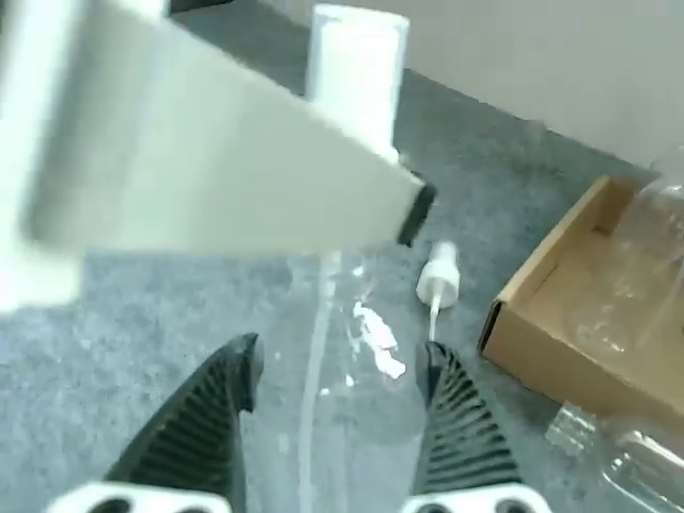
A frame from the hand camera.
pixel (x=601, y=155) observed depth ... 41 centimetres
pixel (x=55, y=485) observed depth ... 19 centimetres
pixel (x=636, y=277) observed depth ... 27 centimetres
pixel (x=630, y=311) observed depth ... 28 centimetres
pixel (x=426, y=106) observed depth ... 46 centimetres
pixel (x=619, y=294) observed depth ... 29 centimetres
